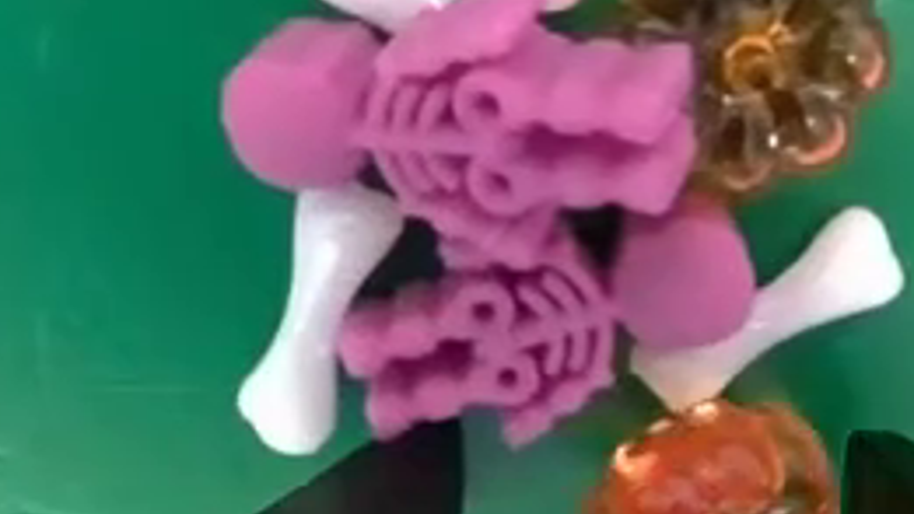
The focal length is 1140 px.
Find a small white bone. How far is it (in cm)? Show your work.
Location: (838, 281)
Edges: (659, 396), (888, 241)
Span in pixels = sqrt((888 - 659)^2 + (396 - 241)^2) = 277 px
True span: about 2.5 cm
Depth = focal length * true span / span in pixels = 1140 * 2.5 / 277 = 10.3 cm
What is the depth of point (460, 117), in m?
0.08
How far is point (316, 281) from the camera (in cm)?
9.6
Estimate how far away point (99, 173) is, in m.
0.10
